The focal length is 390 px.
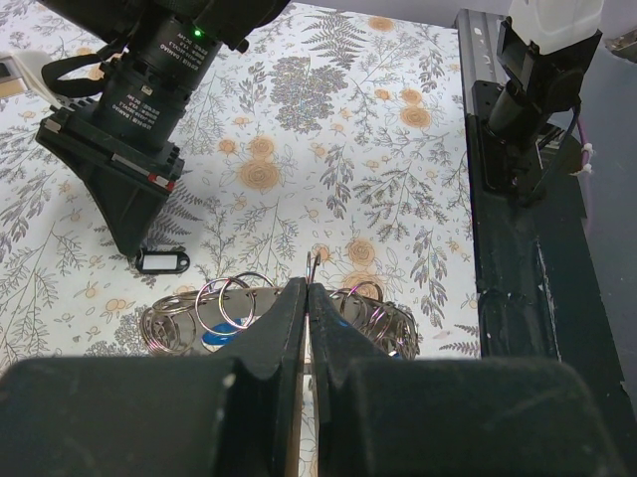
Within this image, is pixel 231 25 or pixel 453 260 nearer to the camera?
pixel 231 25

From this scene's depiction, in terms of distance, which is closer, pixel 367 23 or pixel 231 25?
pixel 231 25

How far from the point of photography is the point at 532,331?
1.164 feet

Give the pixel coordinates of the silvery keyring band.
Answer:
(174, 322)

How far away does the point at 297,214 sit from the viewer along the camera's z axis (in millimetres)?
404

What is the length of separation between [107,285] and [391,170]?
0.316m

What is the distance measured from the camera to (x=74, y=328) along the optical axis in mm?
324

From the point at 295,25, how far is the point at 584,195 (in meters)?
0.463

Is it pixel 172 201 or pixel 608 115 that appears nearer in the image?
pixel 172 201

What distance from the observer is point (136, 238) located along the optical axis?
340 mm

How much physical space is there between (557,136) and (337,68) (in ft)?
0.990

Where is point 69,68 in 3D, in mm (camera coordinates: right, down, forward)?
(-175, -126, 279)

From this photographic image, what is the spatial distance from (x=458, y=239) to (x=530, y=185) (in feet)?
0.405

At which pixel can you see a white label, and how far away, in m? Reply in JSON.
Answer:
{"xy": [160, 260], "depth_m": 0.362}

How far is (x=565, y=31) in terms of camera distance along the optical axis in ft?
1.129

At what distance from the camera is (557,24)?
0.341 m

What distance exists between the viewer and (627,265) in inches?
15.81

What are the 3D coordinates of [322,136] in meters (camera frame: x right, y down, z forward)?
(0.015, -0.126, 0.468)

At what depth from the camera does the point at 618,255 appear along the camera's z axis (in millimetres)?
408
